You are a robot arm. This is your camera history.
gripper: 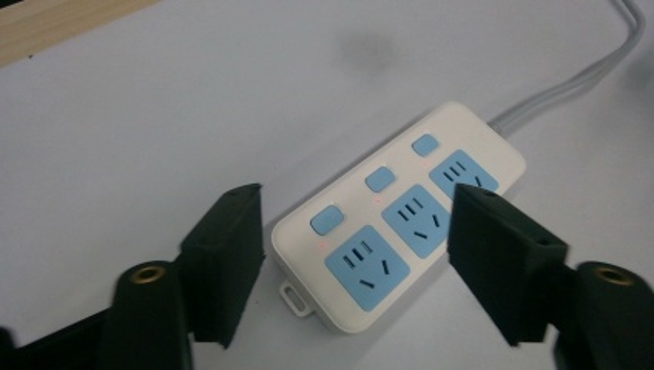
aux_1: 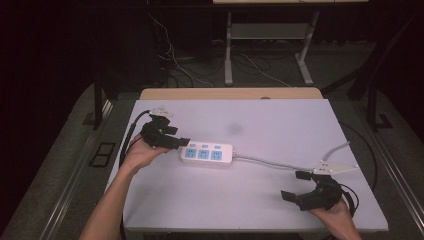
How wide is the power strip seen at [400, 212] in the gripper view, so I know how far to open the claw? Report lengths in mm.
About 70 mm.

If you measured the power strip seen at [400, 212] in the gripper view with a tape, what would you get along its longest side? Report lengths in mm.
About 175 mm.

